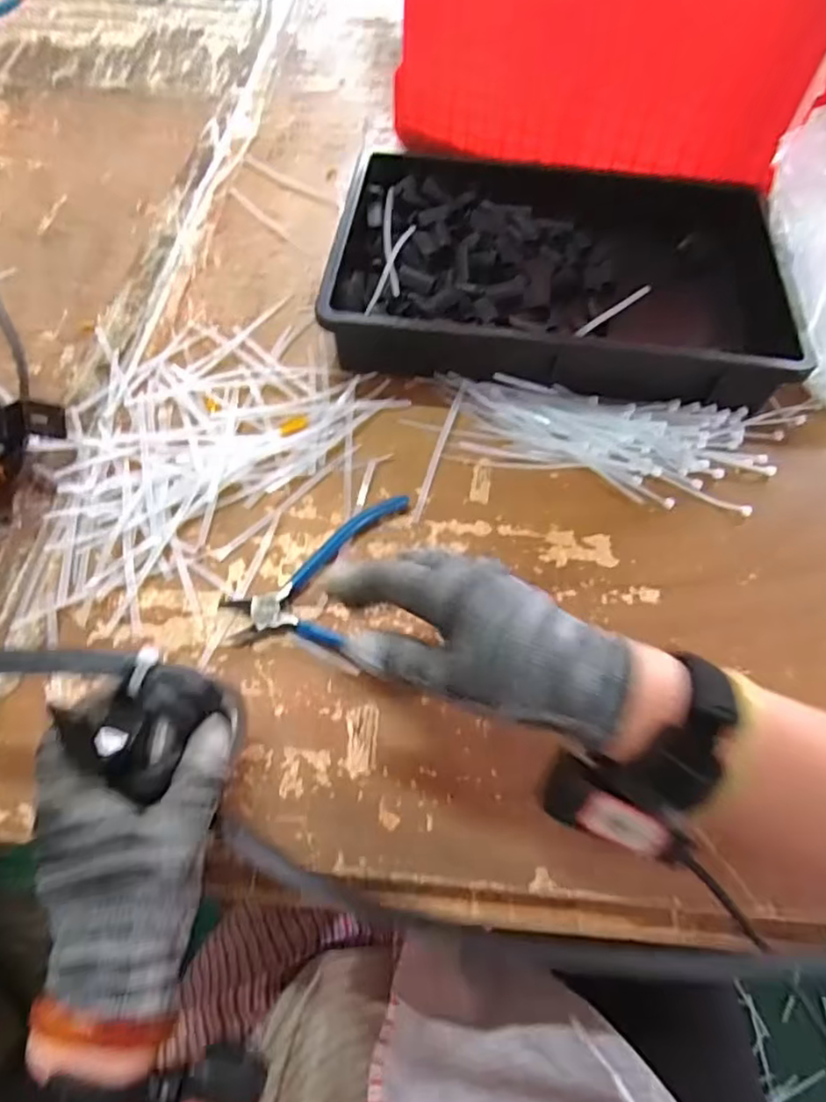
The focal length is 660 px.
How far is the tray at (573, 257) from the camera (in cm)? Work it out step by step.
Opposite edges: (320, 281), (804, 332)
Actual size ≈ 43.1 cm
Apparent size = √((804 − 320)² + (332 − 281)²) = 487 px
Depth = focal length × actual size ÷ apparent size = 660 × 43.1 ÷ 487 = 58.4 cm
